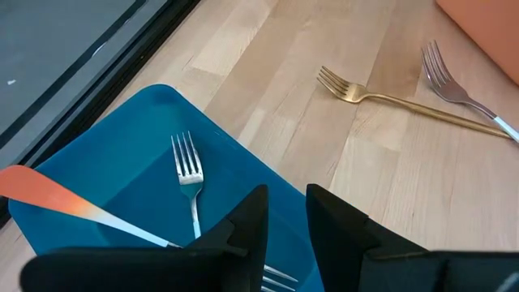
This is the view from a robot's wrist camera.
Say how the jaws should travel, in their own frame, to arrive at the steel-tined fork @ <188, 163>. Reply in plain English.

Go 3.0 inches to the left, 1.4 inches down and 4.7 inches forward.

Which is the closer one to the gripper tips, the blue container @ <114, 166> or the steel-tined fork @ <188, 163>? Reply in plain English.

The steel-tined fork is nearest.

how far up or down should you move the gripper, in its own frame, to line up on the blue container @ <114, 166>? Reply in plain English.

The TCP, moving up or down in the tool frame to center on the blue container @ <114, 166>, needs to go 1.3 inches down.

